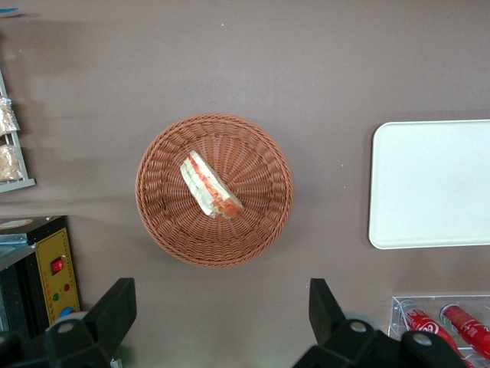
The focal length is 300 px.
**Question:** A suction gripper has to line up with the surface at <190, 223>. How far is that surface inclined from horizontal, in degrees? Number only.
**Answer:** 2

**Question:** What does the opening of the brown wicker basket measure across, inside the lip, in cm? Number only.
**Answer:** 27.2

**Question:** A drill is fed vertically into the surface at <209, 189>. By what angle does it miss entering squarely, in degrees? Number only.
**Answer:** 49

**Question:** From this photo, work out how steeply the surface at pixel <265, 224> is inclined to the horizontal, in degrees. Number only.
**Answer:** 48

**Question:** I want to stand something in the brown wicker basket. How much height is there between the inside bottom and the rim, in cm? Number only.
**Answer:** 4.5

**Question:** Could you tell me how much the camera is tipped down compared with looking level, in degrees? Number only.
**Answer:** 80

